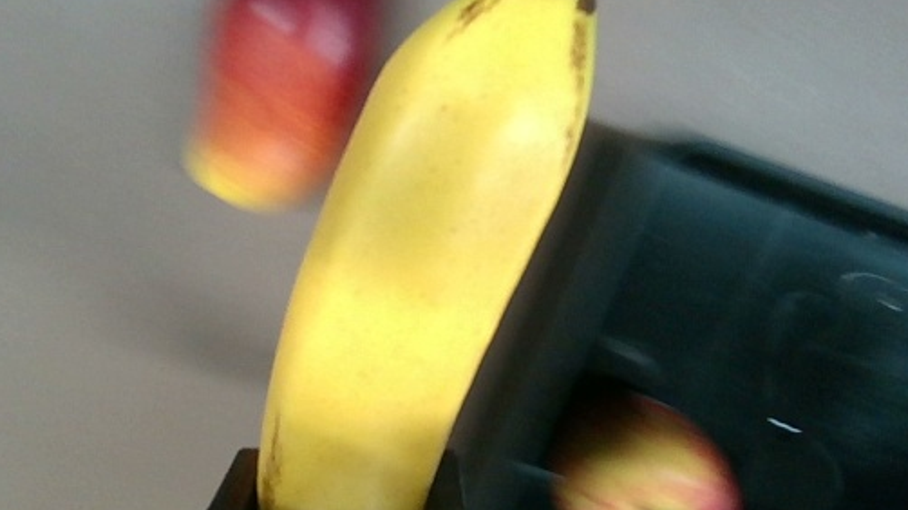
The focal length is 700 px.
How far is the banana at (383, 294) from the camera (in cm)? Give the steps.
Real span ≈ 3.8 cm
Edges: (300, 268), (494, 330)
Span in pixels = √((494 - 300)² + (330 - 268)²) = 204 px
Depth = focal length × real span / span in pixels = 700 × 3.8 / 204 = 13.0 cm
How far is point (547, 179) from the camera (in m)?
0.122
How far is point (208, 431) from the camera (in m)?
0.371
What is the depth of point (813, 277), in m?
0.330
